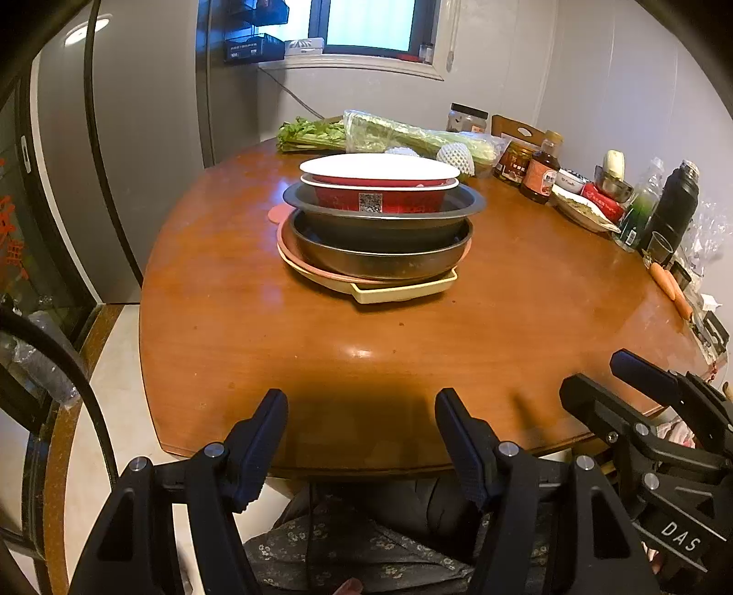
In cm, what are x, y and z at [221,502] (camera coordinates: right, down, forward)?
(-3.6, 4.6, 5.3)

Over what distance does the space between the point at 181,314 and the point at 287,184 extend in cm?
24.7

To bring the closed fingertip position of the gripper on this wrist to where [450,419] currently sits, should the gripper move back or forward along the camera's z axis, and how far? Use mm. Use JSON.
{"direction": "back", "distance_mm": 35}

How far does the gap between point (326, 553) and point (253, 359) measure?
0.192 metres

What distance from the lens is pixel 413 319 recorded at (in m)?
0.195

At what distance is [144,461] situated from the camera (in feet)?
0.199

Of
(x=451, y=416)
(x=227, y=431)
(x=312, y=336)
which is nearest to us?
(x=451, y=416)

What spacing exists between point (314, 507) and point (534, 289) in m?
0.326

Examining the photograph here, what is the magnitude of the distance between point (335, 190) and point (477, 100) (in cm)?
156.0

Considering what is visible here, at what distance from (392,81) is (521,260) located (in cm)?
133.4

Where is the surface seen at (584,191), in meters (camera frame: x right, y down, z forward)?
(0.532, -0.311, 0.468)

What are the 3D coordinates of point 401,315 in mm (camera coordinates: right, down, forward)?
(26, -3, 196)

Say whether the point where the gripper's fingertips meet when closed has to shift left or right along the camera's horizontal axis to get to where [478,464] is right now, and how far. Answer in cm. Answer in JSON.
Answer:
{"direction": "right", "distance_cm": 3.4}

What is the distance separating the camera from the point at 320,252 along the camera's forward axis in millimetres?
163

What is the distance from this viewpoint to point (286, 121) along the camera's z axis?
1.123 metres

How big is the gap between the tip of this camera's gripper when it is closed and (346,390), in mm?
25

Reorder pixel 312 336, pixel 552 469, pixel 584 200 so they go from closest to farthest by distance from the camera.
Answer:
pixel 552 469
pixel 312 336
pixel 584 200

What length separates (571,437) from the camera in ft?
0.453

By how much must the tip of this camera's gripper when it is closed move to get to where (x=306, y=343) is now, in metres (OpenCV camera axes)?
(-0.035, -0.020, 0.042)

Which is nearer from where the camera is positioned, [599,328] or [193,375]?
[193,375]

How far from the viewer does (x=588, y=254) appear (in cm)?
32.5

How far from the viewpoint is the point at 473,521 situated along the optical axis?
0.258 meters

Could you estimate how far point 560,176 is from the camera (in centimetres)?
50.2

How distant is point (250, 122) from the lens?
1.002 metres

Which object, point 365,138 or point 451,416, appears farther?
point 365,138

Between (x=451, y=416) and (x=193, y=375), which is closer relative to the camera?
(x=451, y=416)

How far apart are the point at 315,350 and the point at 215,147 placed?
953mm
